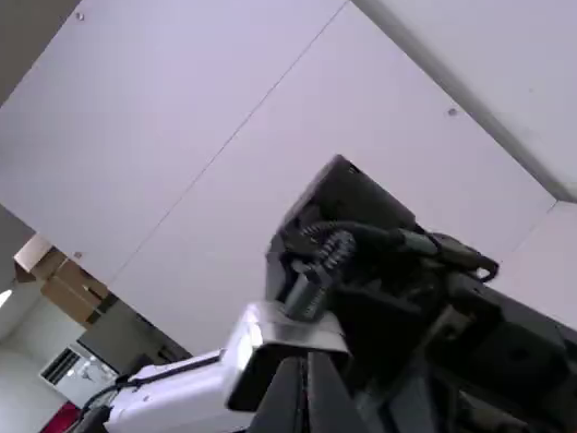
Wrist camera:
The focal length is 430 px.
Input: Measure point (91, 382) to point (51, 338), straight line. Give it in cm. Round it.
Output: About 79 centimeters, straight-line.
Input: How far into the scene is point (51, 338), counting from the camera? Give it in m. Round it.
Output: Its depth is about 5.65 meters.
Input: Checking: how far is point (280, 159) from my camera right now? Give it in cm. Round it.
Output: Its depth is about 87 centimeters.
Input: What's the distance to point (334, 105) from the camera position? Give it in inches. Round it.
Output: Maybe 34 inches.
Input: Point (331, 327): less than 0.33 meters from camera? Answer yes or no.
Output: Yes.
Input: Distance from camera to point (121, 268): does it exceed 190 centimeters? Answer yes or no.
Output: No.
